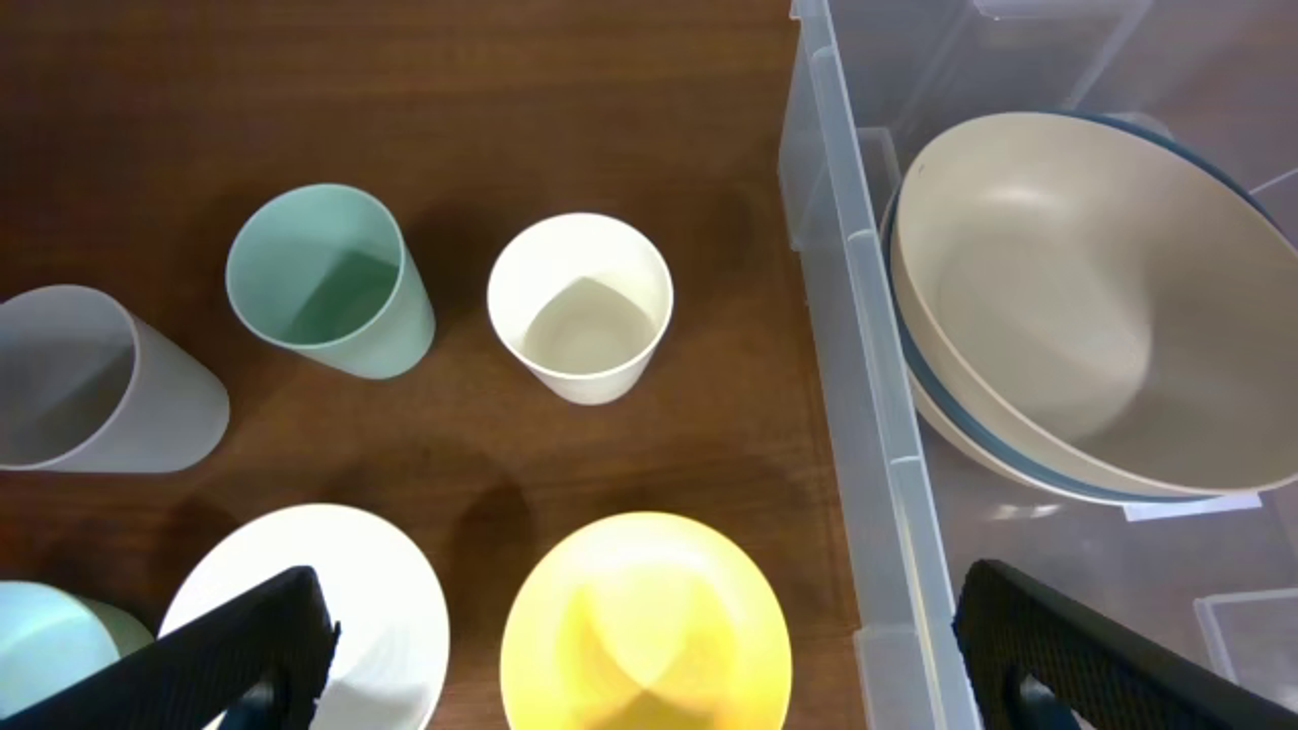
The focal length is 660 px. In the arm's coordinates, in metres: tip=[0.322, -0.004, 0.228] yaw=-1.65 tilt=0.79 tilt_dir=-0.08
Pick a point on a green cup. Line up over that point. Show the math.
Green cup: pixel (327, 293)
Spot straight below the gripper: (645, 596)
Gap right in the picture ≈ -0.168 m
Gap up in the picture ≈ 0.147 m
Picture right, in the arm's axes = (cos(yaw), sin(yaw)) = (cos(-1.65), sin(-1.65)) = (-0.079, -0.997)
Picture up, in the arm's axes = (-sin(yaw), cos(yaw)) = (0.997, -0.079)
Move = gap right · picture right + gap up · picture up = -0.168 · (-0.079, -0.997) + 0.147 · (0.997, -0.079) = (0.160, 0.156) m
Goal = tip + move = (0.322, -0.004) + (0.160, 0.156) = (0.482, 0.152) m
Length of the move = √(0.160² + 0.156²) = 0.223 m
Already lined up (within 0.02 m)? 0.223 ≥ 0.02, so no
